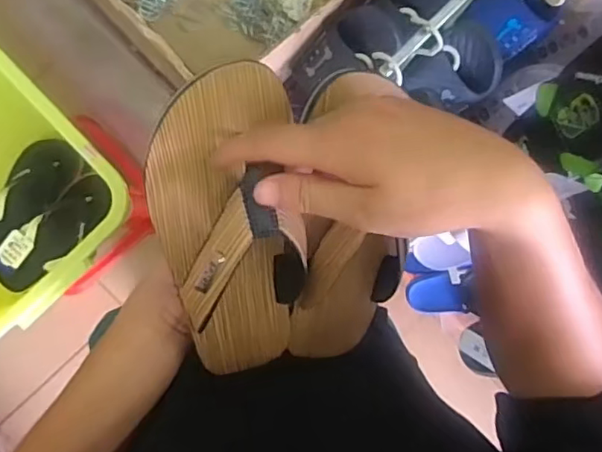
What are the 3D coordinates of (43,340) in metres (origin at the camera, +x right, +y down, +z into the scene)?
(-0.667, 0.296, 1.486)

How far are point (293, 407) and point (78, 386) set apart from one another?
29.0cm

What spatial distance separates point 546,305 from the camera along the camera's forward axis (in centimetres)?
35.9

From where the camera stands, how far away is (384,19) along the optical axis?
0.73m

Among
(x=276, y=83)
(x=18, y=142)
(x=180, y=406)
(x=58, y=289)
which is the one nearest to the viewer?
(x=276, y=83)

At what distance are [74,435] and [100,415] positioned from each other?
0.072 feet

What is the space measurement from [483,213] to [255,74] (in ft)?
0.52

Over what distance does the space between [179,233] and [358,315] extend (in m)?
0.18

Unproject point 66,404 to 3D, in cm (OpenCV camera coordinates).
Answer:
(-17.7, 13.4, 43.2)

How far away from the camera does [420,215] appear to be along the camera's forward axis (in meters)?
0.30

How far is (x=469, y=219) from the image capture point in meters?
0.30

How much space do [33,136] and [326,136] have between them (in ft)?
3.45

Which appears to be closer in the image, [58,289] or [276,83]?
[276,83]

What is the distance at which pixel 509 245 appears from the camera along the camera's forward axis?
0.32 m

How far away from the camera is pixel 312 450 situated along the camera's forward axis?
2.160 ft

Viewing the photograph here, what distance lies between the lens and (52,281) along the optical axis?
819 millimetres

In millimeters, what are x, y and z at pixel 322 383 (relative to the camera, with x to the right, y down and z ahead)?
(26, 182, 666)

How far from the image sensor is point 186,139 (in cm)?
35.2

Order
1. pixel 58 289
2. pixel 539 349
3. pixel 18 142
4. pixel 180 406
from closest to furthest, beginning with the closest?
pixel 539 349
pixel 180 406
pixel 58 289
pixel 18 142

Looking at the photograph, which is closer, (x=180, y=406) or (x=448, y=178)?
(x=448, y=178)

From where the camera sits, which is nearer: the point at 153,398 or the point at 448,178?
the point at 448,178

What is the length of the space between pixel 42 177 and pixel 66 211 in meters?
0.07

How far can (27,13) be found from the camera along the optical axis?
1.35 m
